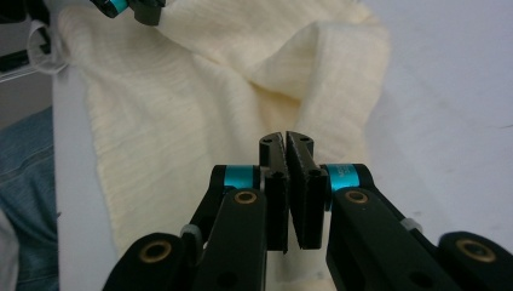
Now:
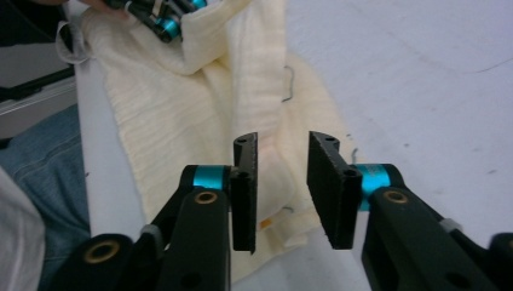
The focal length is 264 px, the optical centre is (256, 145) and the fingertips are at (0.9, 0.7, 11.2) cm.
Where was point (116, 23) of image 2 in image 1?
[98, 24]
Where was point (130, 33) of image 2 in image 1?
[114, 36]
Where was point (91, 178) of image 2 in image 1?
[63, 219]
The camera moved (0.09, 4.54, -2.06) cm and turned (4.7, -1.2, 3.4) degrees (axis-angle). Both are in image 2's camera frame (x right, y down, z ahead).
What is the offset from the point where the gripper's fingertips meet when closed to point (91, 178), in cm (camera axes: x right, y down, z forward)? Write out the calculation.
Match in image 1: (63, 219)
Lens distortion: small
With the camera's turn undone = (63, 219) rotated by (-4.7, 1.2, -3.4) degrees = (71, 253)
Shift in y = 253 - 178 = 75 px
Pixels from centre = 253 - 145 = 108 px
Depth = (focal length · move down - pixels from centre · move ahead) / shift = (264 · 4.54 - 108 · (-2.06)) / 75 = (1198.56 - (-222.48)) / 75 = 1421.04 / 75 = 18.9 cm
Right of the camera = (x - centre x) · depth / focal length = (91 - 256) · 18.9 / 264 = -11.8 cm
Down from the camera = (y - centre y) · depth / focal length = (178 - 145) · 18.9 / 264 = 2.4 cm
Offset = (right, down, depth) - fingertips = (-11.8, 2.4, 18.9) - (0.9, 0.7, 11.2) = (-12.7, 1.7, 7.7) cm
Between the fingers? no
